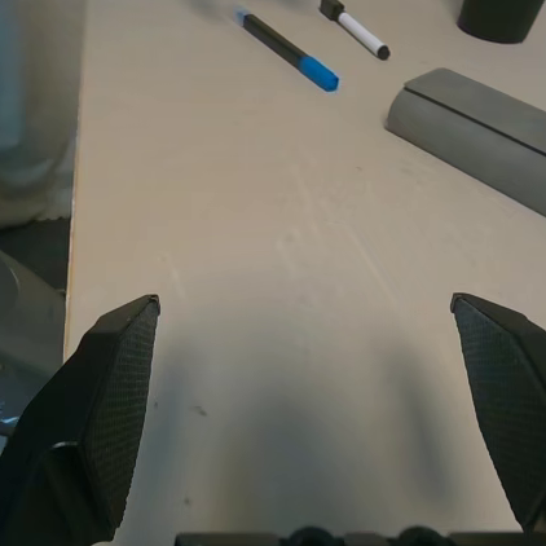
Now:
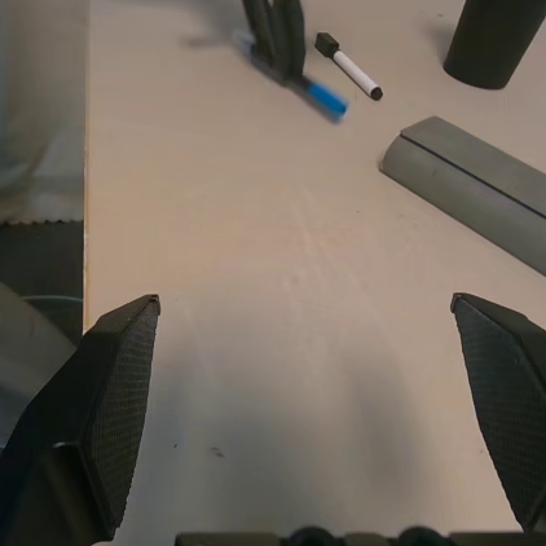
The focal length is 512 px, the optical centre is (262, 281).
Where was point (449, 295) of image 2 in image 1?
[460, 246]
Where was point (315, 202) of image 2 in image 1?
[319, 161]
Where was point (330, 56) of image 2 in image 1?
[335, 18]
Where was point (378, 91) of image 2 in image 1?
[385, 50]
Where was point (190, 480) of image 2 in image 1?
[188, 430]
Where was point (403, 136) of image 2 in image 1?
[407, 89]
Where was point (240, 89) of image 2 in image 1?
[244, 57]
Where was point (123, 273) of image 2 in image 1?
[124, 235]
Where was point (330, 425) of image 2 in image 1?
[333, 374]
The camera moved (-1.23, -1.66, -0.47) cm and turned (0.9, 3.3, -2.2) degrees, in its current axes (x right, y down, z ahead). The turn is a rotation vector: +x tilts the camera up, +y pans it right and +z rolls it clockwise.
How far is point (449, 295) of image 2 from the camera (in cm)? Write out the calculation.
In image 1: (460, 246)
Lens distortion: small
Corrected for the turn = (460, 246) rotated by (-0.9, -3.3, 2.2) degrees = (428, 262)
Parallax in y = 262 - 295 = -33 px
Pixels from centre = 262 - 281 = -19 px
Depth = (focal length * move down - pixels from centre * move ahead) / parallax = (512 * (-1.66) - (-19) * (-0.47)) / (-33) = (-849.92 - 8.93) / (-33) = -858.85 / (-33) = 26.0 cm
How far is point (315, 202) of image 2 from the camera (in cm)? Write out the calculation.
In image 1: (319, 161)
Lens distortion: small
Corrected for the turn = (319, 161) rotated by (-0.9, -3.3, 2.2) degrees = (294, 172)
Parallax in y = 172 - 202 = -30 px
Pixels from centre = 172 - 281 = -109 px
Depth = (focal length * move down - pixels from centre * move ahead) / parallax = (512 * (-1.66) - (-109) * (-0.47)) / (-30) = (-849.92 - 51.23) / (-30) = -901.15 / (-30) = 30.0 cm
